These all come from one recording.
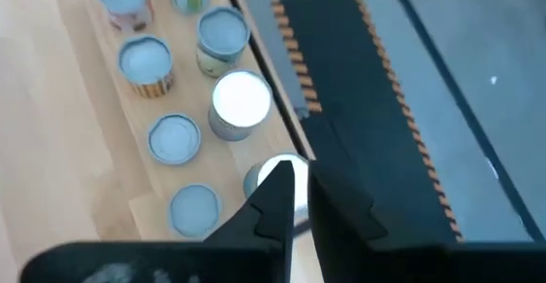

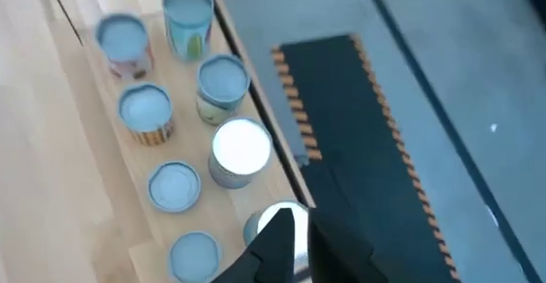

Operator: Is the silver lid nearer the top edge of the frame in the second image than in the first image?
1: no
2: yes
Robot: 1: no
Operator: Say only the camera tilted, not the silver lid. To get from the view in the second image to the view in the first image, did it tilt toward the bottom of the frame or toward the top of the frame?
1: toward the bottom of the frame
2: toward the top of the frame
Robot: 1: toward the bottom of the frame
